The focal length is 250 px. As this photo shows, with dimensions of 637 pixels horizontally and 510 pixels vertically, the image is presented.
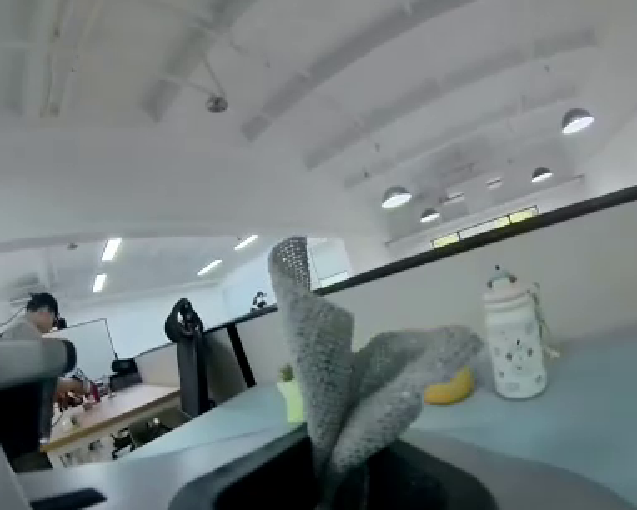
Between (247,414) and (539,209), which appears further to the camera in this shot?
(539,209)

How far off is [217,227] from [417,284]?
2.89m

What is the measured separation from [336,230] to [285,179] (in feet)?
4.72

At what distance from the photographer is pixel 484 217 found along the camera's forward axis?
5120 millimetres

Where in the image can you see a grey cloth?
[347, 380]

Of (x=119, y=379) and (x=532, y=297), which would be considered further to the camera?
(x=119, y=379)

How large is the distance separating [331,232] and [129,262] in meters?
3.94

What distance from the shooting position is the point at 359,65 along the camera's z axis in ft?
9.68

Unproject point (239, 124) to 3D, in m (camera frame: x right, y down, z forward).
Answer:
(-1.149, -1.899, 3.459)

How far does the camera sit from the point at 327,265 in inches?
225.10

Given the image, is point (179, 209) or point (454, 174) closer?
point (179, 209)

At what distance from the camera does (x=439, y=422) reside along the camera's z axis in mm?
291

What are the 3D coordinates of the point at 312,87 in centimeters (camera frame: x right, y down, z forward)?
(-10.7, -217.2, 302.6)

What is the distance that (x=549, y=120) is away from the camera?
352.6 centimetres

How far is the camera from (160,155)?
8.552ft

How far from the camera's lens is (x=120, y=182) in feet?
7.21

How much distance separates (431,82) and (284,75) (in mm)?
2223

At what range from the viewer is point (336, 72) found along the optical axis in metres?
2.85
